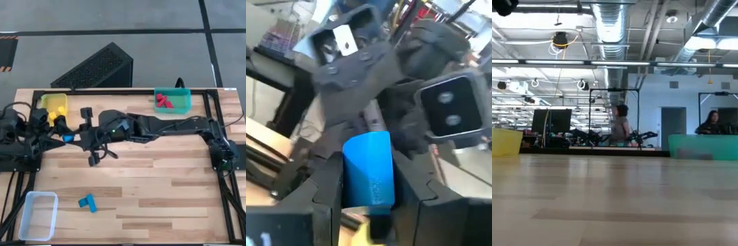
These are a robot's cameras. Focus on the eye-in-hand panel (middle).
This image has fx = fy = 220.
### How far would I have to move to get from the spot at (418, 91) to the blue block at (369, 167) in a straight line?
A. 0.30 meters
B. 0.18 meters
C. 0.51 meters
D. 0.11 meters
D

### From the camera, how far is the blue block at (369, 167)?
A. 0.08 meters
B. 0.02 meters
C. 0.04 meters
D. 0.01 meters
A

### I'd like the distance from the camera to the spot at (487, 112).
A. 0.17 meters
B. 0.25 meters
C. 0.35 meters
A

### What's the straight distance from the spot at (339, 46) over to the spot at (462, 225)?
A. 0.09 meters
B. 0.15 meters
B

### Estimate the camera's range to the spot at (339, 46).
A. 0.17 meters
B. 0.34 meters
A

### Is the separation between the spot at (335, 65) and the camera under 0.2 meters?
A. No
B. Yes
B

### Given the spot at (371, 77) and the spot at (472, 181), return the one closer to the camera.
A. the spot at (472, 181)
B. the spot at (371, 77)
B

